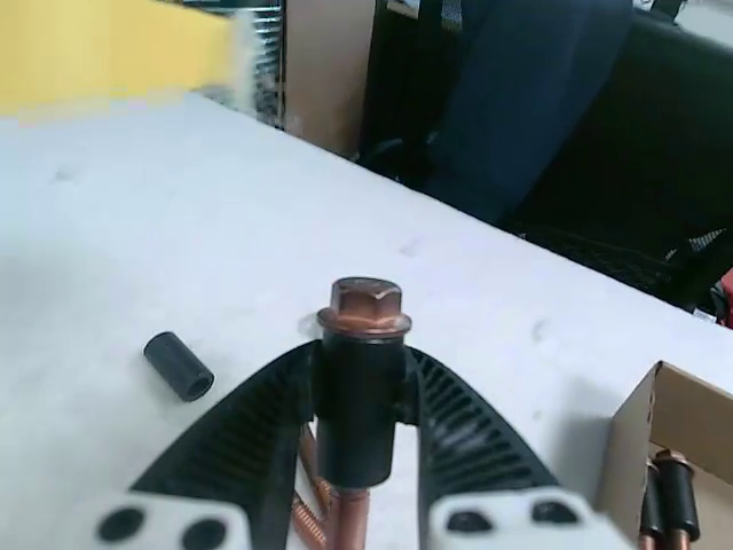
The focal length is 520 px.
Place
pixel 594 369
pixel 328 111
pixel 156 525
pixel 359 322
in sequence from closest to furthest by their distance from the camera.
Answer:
pixel 156 525 → pixel 359 322 → pixel 594 369 → pixel 328 111

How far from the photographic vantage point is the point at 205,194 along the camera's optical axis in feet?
1.253

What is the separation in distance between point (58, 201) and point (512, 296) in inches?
12.08

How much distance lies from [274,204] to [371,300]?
293 mm

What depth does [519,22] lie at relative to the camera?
0.363 m

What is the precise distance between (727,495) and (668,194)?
28.2 centimetres

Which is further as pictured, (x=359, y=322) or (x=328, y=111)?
(x=328, y=111)

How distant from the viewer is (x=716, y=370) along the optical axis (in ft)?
1.108

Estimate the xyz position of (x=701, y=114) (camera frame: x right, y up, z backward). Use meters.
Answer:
(0.264, 0.120, -0.404)

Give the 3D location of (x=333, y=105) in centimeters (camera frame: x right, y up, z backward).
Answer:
(-3.8, 23.0, -73.2)

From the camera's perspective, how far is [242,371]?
25.9 cm

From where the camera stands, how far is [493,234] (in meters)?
0.413

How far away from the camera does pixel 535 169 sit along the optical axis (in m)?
0.407

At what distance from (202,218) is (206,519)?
12.03 inches

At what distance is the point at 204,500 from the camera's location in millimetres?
78

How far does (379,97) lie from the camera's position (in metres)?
0.660

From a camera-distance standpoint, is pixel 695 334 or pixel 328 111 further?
pixel 328 111

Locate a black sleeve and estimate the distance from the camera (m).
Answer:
(360, 384), 0.111 m
